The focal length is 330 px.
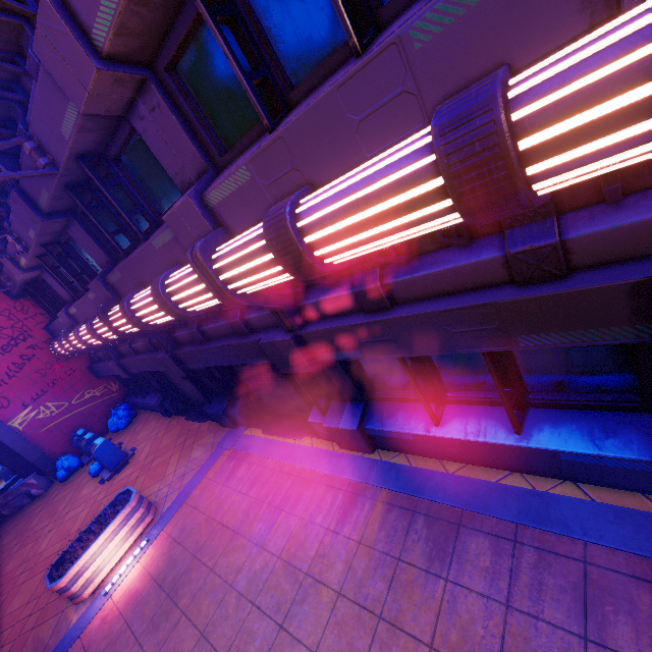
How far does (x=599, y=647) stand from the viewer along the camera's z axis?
123 inches

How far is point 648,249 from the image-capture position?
8.52 feet

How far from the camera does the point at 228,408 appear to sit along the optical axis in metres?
9.63

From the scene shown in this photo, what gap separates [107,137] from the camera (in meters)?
5.17

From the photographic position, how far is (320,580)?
4.97 meters

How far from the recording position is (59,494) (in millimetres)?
12789

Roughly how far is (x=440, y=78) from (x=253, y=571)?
7.23 m

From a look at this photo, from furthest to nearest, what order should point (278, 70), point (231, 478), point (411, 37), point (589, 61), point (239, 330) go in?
point (231, 478)
point (239, 330)
point (278, 70)
point (411, 37)
point (589, 61)

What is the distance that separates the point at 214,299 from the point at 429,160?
3641 millimetres

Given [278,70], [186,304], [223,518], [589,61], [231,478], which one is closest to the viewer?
[589,61]

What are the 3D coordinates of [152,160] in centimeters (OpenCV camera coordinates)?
(-287, -274, 539)

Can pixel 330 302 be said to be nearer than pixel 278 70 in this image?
No

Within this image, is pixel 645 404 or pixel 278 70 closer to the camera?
pixel 278 70

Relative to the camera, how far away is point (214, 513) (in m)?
7.36

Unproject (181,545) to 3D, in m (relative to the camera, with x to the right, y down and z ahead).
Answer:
(-3.14, 4.78, 7.09)

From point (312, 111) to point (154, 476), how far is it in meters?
11.0

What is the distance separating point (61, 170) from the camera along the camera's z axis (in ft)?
18.4

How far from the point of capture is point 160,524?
8031 mm

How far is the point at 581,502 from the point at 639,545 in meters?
0.61

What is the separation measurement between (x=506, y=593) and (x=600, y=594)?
2.96 feet

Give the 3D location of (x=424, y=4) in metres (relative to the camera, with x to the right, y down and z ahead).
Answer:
(0.65, -2.11, 2.14)

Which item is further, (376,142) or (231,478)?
(231,478)

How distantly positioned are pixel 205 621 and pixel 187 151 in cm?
736
